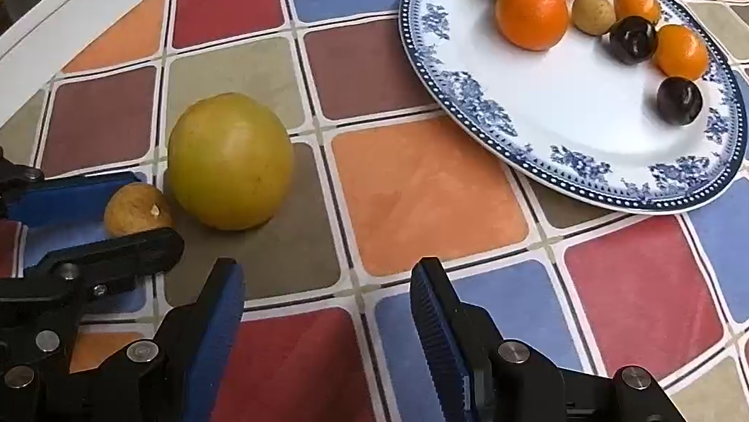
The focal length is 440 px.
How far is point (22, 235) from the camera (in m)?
0.170
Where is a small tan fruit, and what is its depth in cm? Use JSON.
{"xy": [137, 208], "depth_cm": 14.8}
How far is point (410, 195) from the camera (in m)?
0.170
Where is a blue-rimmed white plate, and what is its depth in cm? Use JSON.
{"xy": [569, 115], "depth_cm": 18.3}
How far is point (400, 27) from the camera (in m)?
0.211
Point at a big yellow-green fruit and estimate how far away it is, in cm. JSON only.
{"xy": [228, 147], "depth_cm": 14.0}
